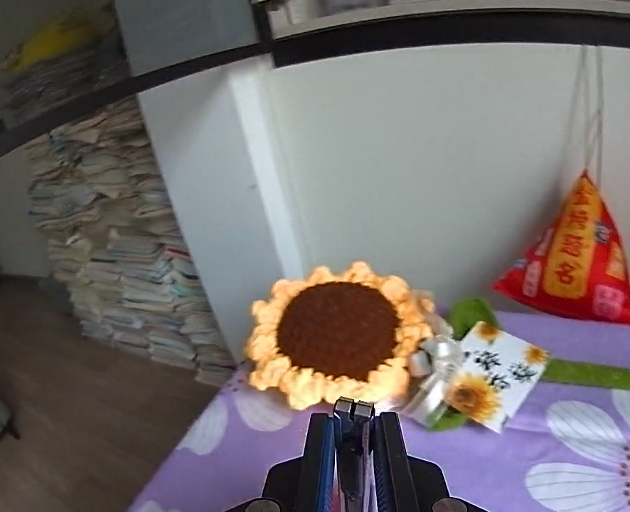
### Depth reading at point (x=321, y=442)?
9.8cm

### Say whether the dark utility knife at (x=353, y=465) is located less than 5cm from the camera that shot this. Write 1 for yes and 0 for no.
0

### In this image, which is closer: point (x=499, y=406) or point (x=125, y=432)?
point (x=499, y=406)

